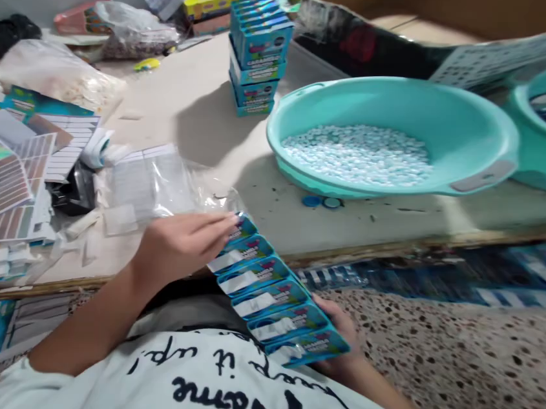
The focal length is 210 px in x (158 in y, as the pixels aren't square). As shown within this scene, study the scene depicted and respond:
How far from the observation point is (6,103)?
285 millimetres

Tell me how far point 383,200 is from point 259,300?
1.078 ft

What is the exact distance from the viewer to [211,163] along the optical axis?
1.472ft

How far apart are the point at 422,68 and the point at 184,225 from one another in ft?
1.802

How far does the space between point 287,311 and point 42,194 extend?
0.479 m

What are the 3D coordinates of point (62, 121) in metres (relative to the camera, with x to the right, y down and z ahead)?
(-0.478, -0.274, 0.341)

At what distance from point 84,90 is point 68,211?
41.0 cm

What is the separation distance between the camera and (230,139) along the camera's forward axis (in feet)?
1.620

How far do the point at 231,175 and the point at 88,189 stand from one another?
1.037 ft

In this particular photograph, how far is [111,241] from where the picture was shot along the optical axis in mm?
322

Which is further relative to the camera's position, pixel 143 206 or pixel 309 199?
pixel 309 199

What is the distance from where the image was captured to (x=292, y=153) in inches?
18.08

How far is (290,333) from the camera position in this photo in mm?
252

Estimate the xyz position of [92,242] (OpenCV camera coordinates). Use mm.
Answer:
(-338, 103, 309)

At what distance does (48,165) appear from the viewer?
0.284m

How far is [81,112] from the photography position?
36.3cm

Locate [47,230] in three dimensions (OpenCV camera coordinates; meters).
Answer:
(-0.405, 0.069, 0.260)

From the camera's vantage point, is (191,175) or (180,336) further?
(191,175)

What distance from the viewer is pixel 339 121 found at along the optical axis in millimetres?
537

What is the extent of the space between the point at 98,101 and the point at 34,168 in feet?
0.958
